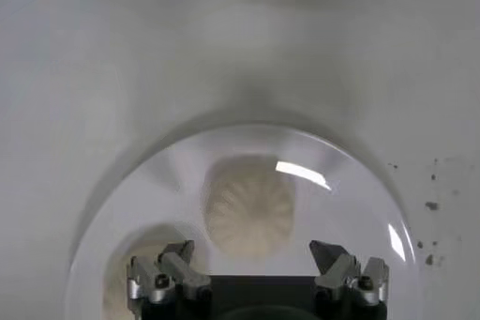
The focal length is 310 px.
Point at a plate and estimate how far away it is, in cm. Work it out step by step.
Location: (346, 210)
Endpoints: (83, 235), (408, 234)
Apparent span = sqrt((408 - 83)^2 + (235 - 234)^2) = 325 px
Physical span: about 29.6 cm
Depth = focal length * physical span / apparent span = 310 * 29.6 / 325 = 28.2 cm
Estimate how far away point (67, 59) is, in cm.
26.5
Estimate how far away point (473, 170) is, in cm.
32.3
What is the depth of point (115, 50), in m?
0.271
